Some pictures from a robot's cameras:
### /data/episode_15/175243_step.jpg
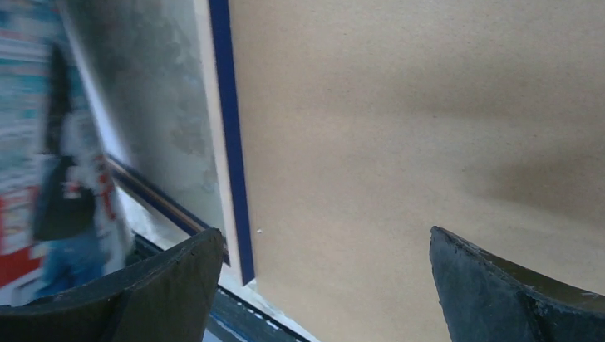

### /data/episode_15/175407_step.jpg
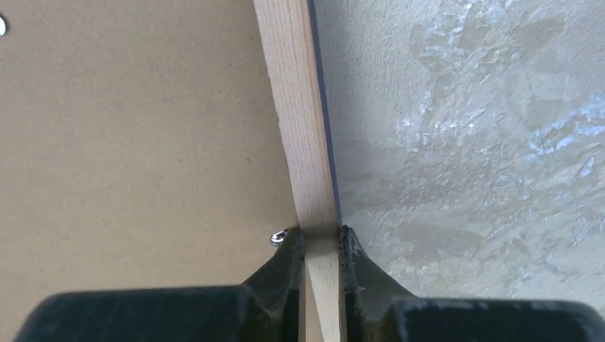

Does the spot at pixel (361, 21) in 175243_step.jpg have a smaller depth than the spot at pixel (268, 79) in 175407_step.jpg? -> Nope.
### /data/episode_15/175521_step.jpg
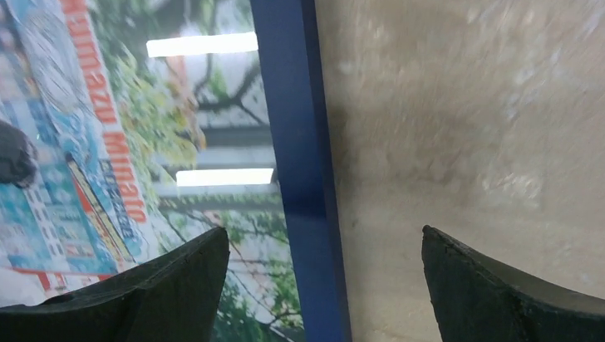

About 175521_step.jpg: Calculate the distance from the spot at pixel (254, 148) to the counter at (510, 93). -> 11 cm.
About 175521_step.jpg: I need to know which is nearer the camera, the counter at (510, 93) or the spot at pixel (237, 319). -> The counter at (510, 93).
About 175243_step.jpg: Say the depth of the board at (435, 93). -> 16 cm.
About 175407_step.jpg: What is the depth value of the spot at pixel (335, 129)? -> 14 cm.
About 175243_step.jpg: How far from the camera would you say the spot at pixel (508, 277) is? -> 8 cm.
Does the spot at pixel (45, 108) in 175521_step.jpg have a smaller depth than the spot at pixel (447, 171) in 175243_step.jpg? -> Nope.
